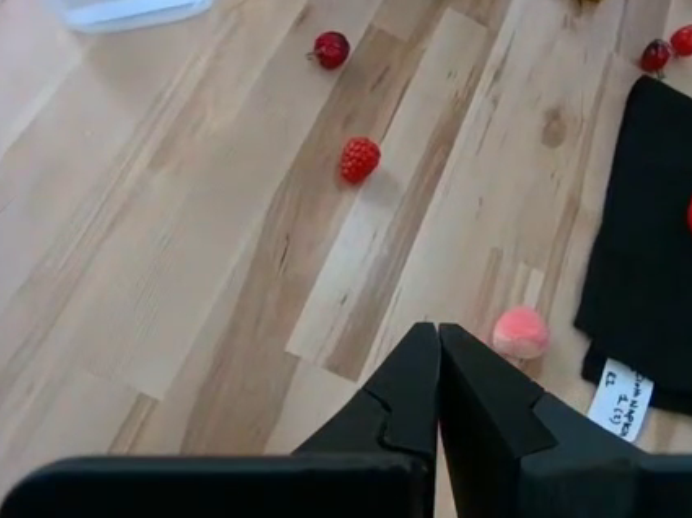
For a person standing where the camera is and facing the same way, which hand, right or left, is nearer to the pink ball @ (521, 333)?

right

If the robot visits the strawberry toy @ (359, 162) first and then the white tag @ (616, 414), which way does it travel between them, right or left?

right

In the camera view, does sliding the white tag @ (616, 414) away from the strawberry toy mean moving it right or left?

right

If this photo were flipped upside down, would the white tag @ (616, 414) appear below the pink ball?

no

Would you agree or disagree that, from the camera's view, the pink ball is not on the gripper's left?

agree

